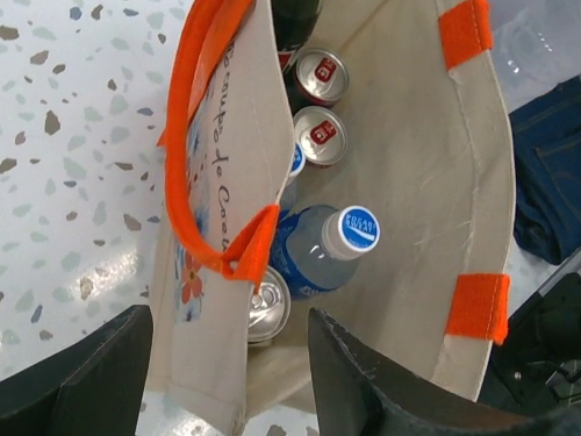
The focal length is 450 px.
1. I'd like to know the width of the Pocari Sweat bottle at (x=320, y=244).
approximately 6 cm
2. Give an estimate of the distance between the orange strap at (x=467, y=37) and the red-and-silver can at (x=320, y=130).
approximately 13 cm
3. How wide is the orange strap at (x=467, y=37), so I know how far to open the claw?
approximately 3 cm
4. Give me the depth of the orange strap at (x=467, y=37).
approximately 28 cm
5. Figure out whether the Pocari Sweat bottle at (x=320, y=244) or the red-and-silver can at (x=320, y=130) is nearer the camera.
the Pocari Sweat bottle
